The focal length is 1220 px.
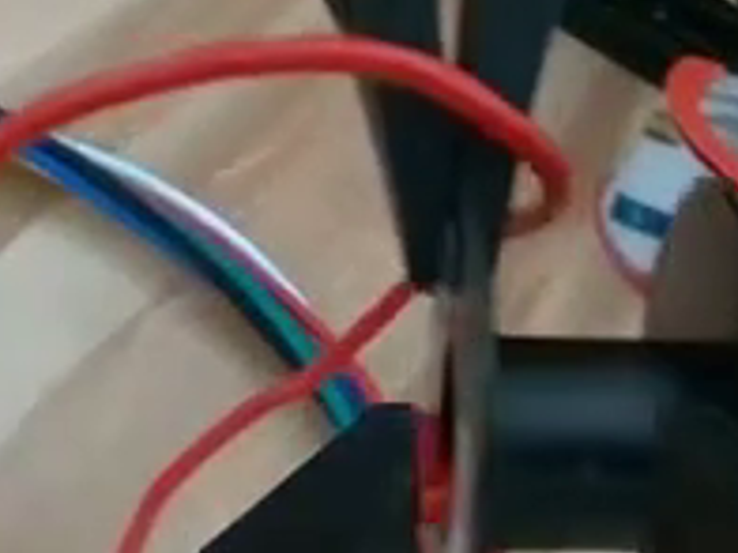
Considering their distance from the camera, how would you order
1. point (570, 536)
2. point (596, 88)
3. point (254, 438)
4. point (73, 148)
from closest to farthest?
point (570, 536)
point (254, 438)
point (73, 148)
point (596, 88)

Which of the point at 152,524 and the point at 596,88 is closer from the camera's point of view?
the point at 152,524

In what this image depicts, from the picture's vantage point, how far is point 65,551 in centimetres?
27.6

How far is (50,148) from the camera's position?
0.341 m

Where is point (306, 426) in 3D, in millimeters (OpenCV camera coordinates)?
(-16, 40, 325)

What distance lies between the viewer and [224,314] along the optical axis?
1.123ft

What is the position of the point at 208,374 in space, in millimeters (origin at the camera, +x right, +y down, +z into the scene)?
(-42, 26, 326)

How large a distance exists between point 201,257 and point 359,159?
0.294ft

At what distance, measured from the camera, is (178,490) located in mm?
297

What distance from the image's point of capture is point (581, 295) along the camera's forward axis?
0.408 metres

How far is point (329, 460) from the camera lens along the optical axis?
92mm

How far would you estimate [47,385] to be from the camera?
0.998 feet

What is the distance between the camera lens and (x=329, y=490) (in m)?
0.085

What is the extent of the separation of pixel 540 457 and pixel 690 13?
43.5 cm

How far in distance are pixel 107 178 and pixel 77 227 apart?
0.053 feet

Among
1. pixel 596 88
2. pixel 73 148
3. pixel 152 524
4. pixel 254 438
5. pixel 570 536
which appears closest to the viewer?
pixel 570 536

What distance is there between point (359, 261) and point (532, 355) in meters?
0.242

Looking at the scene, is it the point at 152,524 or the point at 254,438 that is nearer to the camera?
the point at 152,524

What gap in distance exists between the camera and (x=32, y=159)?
0.340m

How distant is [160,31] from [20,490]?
0.191 metres

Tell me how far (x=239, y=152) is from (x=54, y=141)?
7.0 cm

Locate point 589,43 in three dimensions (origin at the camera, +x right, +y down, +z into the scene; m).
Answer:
(0.095, -0.101, 0.524)
